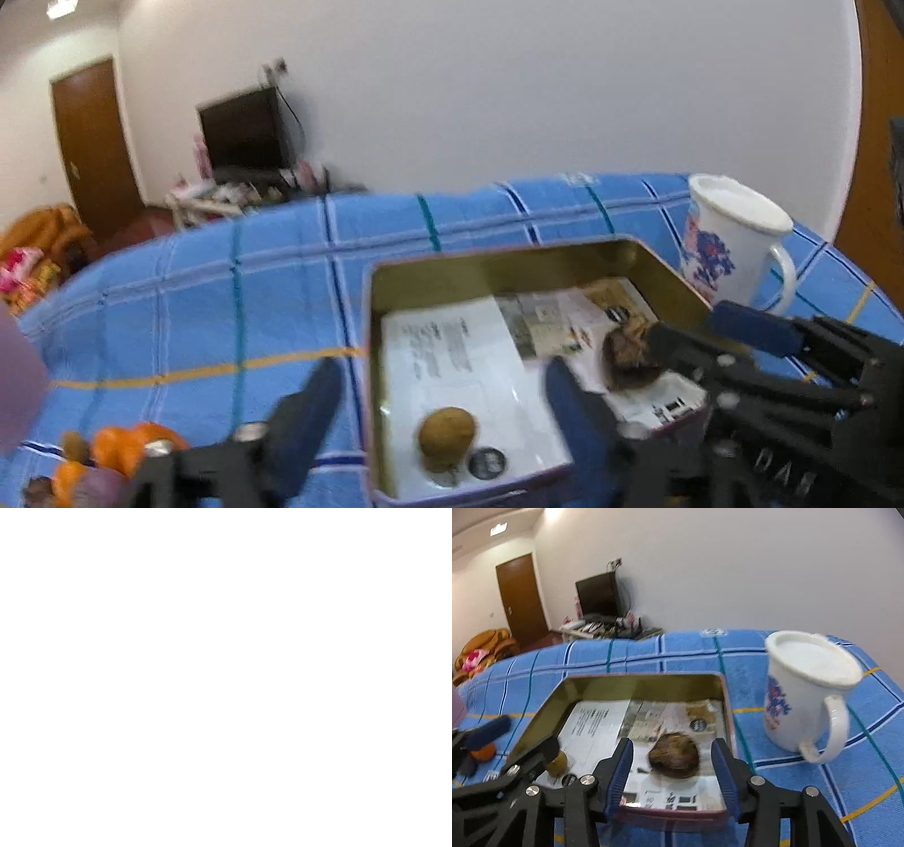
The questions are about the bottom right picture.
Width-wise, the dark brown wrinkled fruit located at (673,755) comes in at 0.044 m.
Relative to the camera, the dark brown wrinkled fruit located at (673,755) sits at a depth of 0.150 m.
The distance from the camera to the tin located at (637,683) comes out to 0.228 m.
